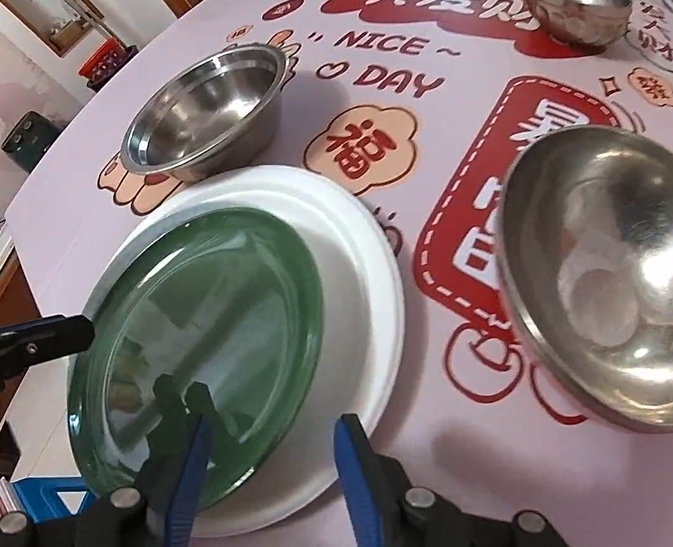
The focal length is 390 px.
farther of the spot at (372, 60) and the spot at (320, 528) = spot at (372, 60)
the spot at (483, 182) depth estimate (inches) = 8.5
line length the large steel bowl at pixel (205, 109) to the spot at (372, 60) (inches) = 6.2
distance camera to the large steel bowl at pixel (205, 109) (inches) = 12.7
closest between the spot at (127, 14) and the spot at (567, 246) = spot at (567, 246)
closer: the spot at (312, 234) or the spot at (506, 300) = spot at (506, 300)
